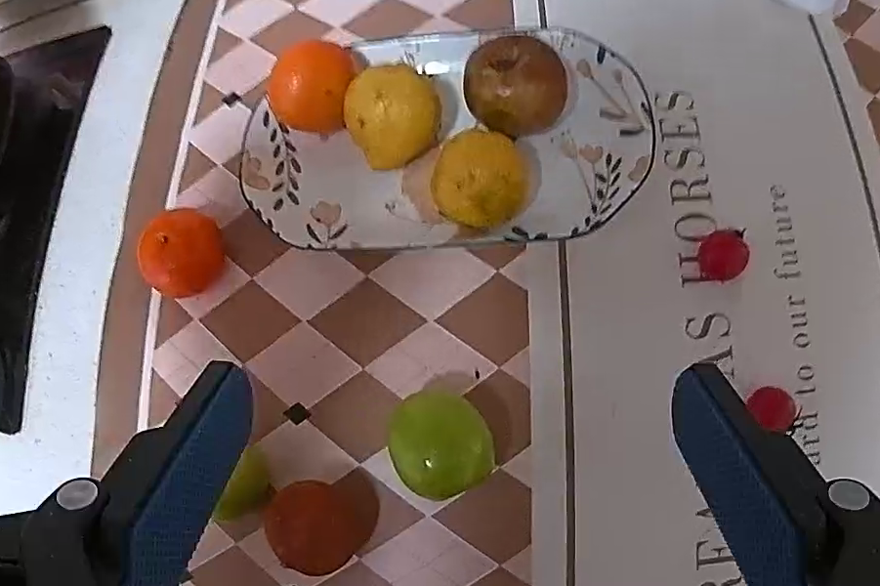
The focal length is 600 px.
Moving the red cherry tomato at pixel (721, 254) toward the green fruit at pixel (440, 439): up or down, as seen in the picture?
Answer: Down.
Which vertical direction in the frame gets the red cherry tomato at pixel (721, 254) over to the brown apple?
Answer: Up.
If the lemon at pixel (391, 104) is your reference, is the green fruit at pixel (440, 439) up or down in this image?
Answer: Down.
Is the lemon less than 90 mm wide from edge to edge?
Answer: Yes.
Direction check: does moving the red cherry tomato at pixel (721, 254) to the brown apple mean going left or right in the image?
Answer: Left.
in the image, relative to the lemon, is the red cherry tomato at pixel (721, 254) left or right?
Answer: Right.
